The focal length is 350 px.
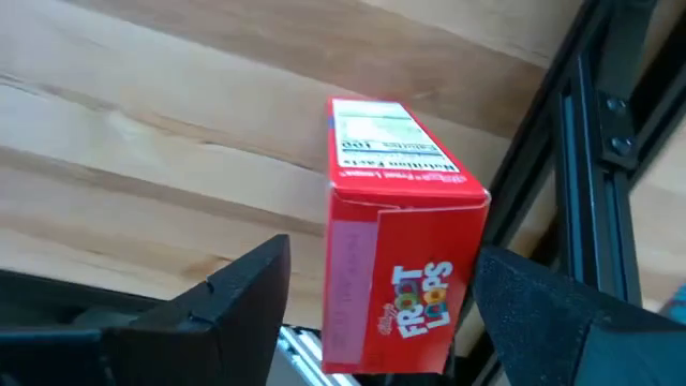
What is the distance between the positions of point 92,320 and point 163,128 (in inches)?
6.91

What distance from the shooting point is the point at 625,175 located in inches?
5.97

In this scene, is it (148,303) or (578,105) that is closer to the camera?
(578,105)

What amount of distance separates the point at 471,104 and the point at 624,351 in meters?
0.17

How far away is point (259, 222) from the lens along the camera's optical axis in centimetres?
23.6

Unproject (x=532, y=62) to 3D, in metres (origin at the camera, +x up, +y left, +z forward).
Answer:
(0.073, -0.101, 0.192)

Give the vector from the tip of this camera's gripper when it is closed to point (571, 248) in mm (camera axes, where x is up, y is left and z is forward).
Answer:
(-4, -82, 34)

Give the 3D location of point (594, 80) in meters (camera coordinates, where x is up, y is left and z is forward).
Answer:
(0.056, -0.120, 0.170)

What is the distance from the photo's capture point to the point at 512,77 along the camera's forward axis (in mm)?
196

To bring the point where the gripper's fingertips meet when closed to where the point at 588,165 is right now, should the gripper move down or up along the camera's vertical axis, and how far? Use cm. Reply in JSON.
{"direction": "up", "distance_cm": 3.1}

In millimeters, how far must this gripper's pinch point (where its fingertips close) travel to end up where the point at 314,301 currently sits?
176

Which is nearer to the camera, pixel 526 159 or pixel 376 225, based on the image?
pixel 376 225

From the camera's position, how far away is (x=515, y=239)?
231 millimetres

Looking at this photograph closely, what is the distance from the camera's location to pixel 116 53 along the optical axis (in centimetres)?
18.6

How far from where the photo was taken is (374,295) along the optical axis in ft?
0.35

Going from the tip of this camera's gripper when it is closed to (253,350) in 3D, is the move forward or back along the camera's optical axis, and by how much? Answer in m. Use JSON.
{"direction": "back", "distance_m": 0.033}

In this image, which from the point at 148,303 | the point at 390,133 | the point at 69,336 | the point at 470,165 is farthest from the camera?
the point at 148,303

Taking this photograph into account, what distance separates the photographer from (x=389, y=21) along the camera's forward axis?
0.18 m

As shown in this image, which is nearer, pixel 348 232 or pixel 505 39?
pixel 348 232

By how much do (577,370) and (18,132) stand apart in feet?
0.93

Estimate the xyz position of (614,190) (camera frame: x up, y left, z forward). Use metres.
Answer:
(0.002, -0.114, 0.148)

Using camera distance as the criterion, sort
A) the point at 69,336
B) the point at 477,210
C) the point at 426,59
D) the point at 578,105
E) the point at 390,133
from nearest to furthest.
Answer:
the point at 69,336 < the point at 477,210 < the point at 390,133 < the point at 578,105 < the point at 426,59

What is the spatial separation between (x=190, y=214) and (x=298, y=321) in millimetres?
118

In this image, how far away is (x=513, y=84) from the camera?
0.647 ft

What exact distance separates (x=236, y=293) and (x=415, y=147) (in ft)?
0.26

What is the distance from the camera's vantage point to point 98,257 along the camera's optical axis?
0.25m

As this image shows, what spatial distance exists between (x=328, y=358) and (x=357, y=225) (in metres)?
0.05
